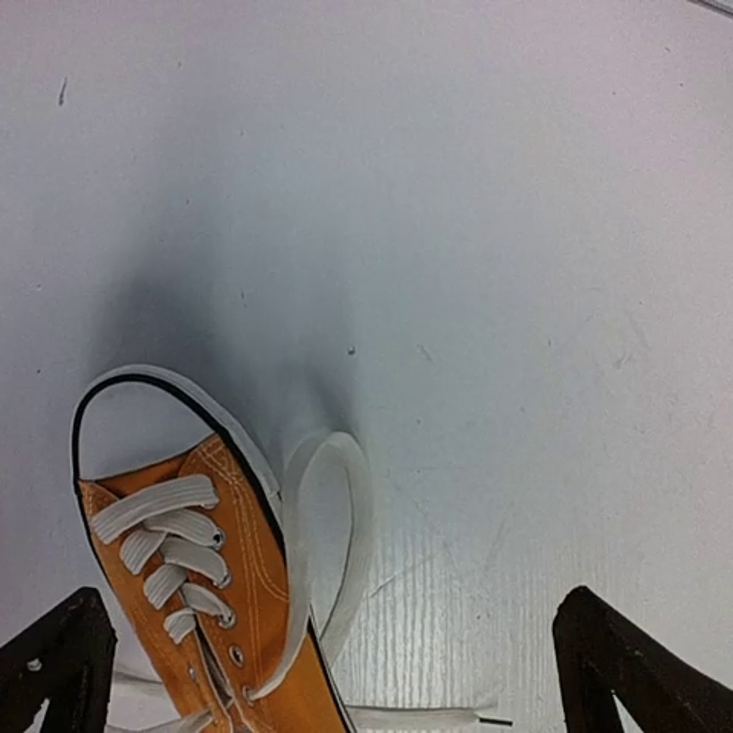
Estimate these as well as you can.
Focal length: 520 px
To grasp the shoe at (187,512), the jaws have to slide left.
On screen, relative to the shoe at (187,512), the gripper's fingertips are lower.
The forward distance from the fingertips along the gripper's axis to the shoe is 8.6 cm.
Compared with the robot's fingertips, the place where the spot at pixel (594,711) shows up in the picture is lower.
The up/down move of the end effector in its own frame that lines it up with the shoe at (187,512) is 5.2 cm down.
